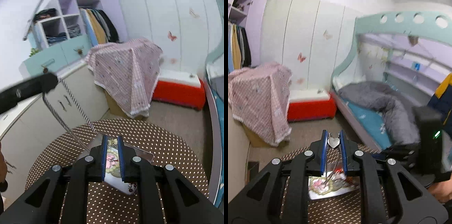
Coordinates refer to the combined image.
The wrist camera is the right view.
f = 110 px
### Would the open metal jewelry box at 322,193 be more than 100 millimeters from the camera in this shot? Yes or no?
yes

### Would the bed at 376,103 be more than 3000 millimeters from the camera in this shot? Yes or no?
no

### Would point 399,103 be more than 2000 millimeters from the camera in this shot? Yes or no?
no

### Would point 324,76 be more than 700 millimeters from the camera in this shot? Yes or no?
yes

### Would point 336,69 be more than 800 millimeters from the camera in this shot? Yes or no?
yes

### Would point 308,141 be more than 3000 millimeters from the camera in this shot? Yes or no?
no

